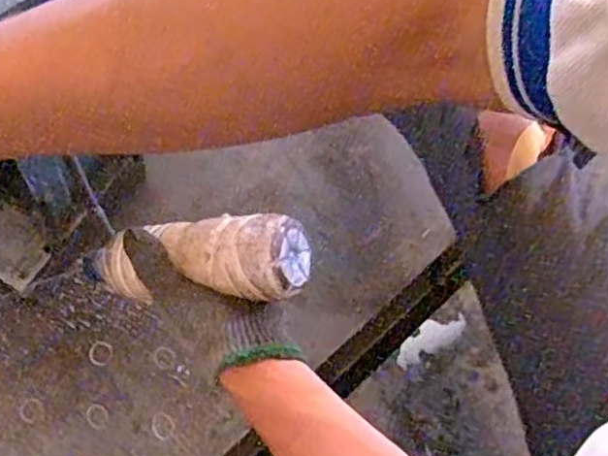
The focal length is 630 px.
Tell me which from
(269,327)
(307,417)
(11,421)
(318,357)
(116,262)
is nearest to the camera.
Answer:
(307,417)

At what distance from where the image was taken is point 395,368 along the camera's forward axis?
0.741m

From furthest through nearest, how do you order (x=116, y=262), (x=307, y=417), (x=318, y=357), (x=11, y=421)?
(x=318, y=357) → (x=11, y=421) → (x=116, y=262) → (x=307, y=417)

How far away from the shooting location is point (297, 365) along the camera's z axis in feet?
1.480

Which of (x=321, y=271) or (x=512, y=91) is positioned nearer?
(x=512, y=91)

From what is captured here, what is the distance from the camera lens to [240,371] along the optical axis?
1.452 feet

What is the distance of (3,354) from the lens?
68.1 centimetres

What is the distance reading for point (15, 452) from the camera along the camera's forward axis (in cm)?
63.7

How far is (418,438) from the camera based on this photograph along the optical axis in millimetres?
698

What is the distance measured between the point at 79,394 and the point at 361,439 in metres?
0.397

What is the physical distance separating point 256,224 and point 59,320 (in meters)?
0.365

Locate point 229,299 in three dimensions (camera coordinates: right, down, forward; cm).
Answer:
(-5.7, 5.4, 47.2)

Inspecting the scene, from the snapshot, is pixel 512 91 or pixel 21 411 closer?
pixel 512 91

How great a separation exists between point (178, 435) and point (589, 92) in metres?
0.571

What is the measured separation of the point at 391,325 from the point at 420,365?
0.054 metres

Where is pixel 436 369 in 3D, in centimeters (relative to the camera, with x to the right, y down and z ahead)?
(14.6, 16.0, 74.4)

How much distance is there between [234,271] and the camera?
0.459m

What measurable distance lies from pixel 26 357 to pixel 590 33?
0.654 meters

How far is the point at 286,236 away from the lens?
1.511 feet

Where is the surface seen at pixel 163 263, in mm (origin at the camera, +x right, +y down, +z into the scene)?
(-108, 27, 477)

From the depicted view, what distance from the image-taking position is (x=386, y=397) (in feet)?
2.369

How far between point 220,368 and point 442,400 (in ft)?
1.187
